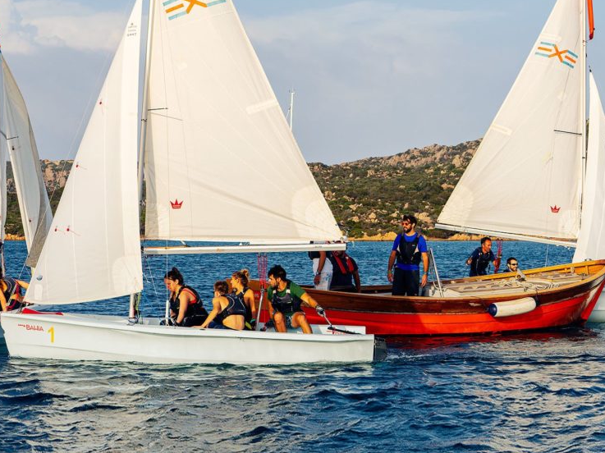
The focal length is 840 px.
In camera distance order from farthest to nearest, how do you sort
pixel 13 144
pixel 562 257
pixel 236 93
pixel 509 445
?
pixel 562 257, pixel 13 144, pixel 236 93, pixel 509 445

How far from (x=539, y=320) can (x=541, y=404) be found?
775cm

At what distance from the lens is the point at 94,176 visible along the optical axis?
15.8 meters

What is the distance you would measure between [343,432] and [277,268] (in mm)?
4677

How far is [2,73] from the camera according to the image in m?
20.2

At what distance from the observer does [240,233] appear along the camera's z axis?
16867 millimetres

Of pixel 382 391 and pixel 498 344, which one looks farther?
pixel 498 344

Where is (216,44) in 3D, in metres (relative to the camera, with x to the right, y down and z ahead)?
(-1.70, -3.59, 16.66)

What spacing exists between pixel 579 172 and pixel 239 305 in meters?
11.4

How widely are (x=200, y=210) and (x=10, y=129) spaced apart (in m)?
6.73

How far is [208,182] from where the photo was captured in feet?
54.7

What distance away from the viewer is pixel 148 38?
53.6 ft

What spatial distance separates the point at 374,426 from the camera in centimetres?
1227

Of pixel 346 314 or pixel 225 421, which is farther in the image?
pixel 346 314

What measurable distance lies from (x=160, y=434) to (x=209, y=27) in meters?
8.44

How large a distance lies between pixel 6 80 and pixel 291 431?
1319 centimetres

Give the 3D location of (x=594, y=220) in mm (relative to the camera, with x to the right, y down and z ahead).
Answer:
(7837, -164, 22471)

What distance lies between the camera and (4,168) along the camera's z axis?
1954 cm

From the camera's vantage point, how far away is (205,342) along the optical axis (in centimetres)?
1558

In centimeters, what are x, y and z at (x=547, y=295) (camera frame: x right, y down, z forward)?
(603, 169, 2055)

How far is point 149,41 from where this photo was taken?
1635cm

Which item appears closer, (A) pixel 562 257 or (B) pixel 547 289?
(B) pixel 547 289

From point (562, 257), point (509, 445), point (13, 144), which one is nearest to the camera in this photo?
point (509, 445)
